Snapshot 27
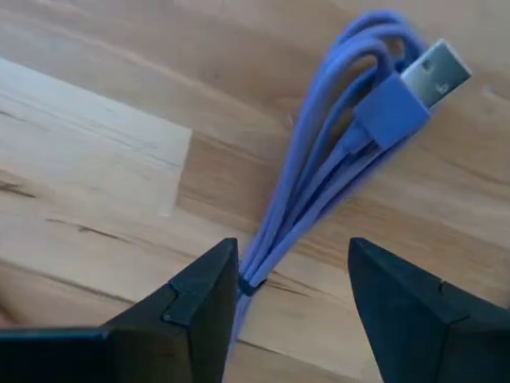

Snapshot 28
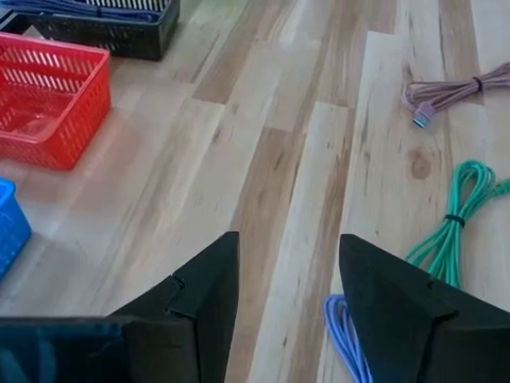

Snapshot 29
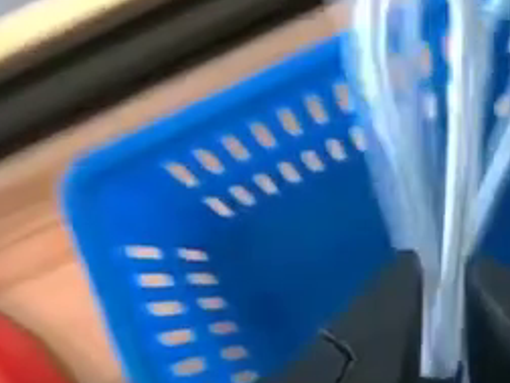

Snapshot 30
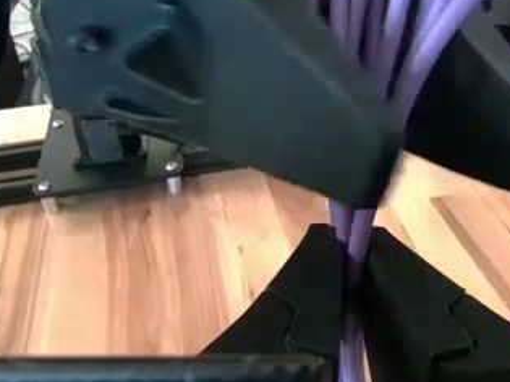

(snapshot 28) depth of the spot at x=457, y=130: 345 millimeters
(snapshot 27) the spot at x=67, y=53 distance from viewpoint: 109 millimeters
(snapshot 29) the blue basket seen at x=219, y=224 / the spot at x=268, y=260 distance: 17 millimeters
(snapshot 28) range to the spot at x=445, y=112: 359 millimeters
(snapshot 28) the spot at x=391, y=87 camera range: 377 millimeters
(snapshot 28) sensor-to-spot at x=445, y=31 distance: 437 millimeters
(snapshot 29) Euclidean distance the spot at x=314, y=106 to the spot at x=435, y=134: 46 millimeters
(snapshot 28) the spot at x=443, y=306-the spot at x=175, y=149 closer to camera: the spot at x=443, y=306
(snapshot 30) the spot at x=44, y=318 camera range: 382 millimeters
